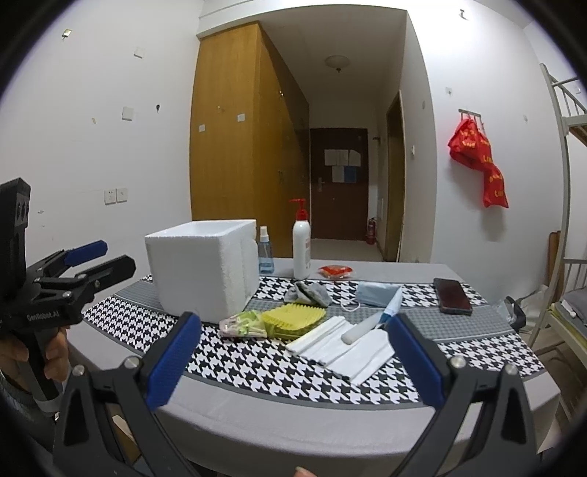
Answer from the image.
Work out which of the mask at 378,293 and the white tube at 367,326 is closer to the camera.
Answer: The white tube is in front.
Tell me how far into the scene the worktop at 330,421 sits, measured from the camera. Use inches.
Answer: Approximately 7.3 inches.
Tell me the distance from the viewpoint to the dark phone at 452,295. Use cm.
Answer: Approximately 40.3 centimeters.
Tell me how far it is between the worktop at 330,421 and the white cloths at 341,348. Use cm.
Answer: About 13.0 centimeters.
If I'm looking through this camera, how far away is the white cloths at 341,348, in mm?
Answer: Depth: 306 millimeters.
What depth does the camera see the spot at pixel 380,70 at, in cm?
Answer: Close to 200.6 centimeters.
